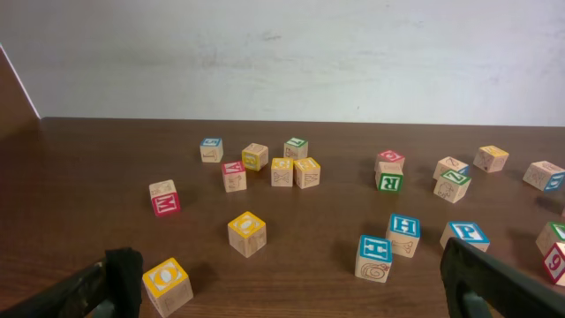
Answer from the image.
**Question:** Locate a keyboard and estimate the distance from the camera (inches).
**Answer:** Can't see any keyboard

**Question:** Depth estimate for the surface at column 133, row 59, please. In inches, please.
**Answer:** Approx. 22.5 inches

**Question:** quick check: the surface at column 130, row 55 or the cubes at column 387, row 180 closer to cam?
**Answer:** The cubes at column 387, row 180

